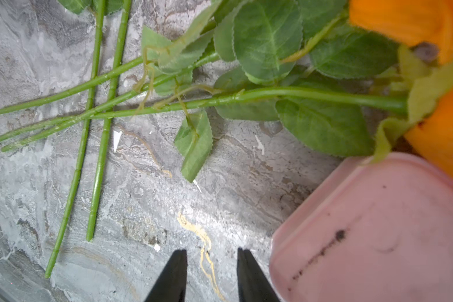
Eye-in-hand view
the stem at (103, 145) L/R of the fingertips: Left
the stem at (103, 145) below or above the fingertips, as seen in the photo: Above
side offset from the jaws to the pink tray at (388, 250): Right 0.07 meters
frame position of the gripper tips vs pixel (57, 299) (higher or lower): Higher
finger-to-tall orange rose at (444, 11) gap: 0.12 meters
